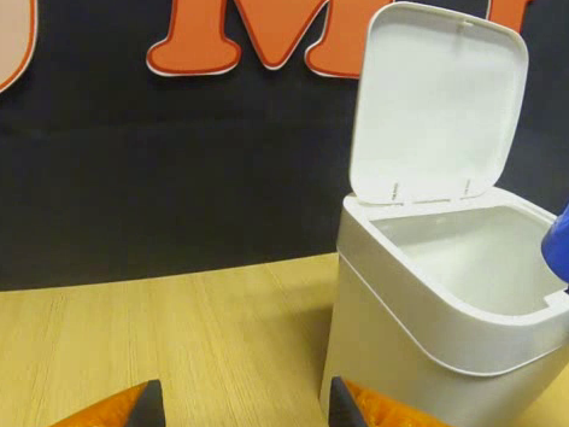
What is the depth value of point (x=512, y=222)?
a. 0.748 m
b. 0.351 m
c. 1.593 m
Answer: b
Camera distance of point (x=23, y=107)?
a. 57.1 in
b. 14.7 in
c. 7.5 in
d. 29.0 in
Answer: b
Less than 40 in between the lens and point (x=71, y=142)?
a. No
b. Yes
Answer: b
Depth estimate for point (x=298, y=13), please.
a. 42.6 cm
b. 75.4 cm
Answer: a
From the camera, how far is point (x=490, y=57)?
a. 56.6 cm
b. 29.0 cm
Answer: b
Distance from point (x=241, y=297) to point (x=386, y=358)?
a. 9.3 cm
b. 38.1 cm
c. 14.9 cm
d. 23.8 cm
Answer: b
